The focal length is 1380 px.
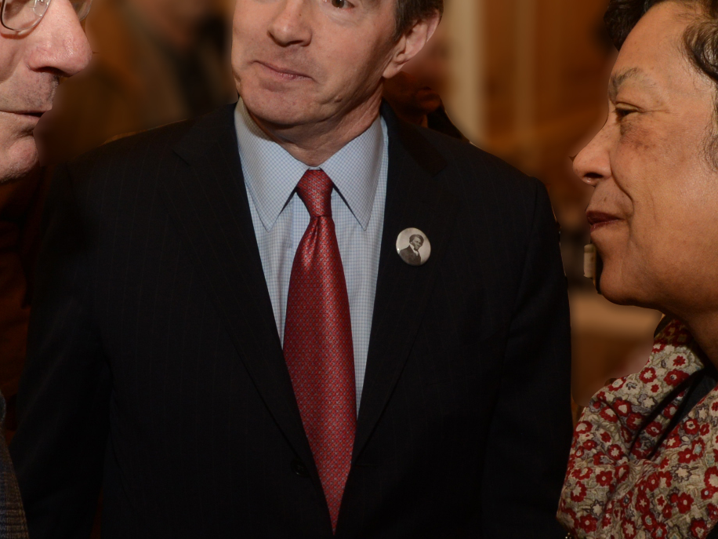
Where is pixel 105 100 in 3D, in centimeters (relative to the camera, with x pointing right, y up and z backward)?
(-60, 40, -322)

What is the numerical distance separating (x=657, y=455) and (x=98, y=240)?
65cm

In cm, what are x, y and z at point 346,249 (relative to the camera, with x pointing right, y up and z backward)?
(-2, 2, -163)

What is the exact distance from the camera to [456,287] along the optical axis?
1.61 meters

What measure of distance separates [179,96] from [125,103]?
1.78 ft

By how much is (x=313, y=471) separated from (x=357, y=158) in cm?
38

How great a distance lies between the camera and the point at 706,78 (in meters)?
1.31

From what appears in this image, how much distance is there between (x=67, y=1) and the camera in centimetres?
129

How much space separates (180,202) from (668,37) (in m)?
0.58

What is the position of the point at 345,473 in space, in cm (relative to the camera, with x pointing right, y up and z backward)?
(-2, -23, -156)

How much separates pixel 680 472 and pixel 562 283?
0.48 meters

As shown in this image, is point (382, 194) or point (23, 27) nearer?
point (23, 27)

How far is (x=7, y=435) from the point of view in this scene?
1642 millimetres

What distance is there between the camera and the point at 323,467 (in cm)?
155

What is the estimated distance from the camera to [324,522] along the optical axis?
60.1 inches

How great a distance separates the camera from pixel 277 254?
1610mm

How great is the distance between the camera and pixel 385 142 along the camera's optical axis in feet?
5.60

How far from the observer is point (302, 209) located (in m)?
1.64

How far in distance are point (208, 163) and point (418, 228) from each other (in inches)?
10.2
